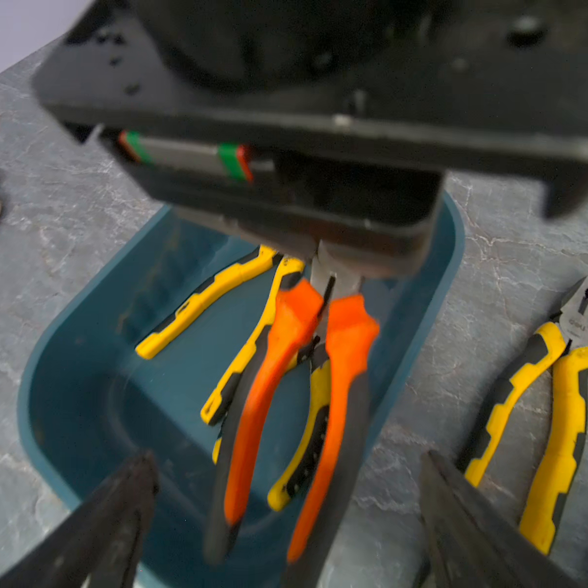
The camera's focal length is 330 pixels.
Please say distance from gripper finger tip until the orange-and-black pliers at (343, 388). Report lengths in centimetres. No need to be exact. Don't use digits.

Three centimetres

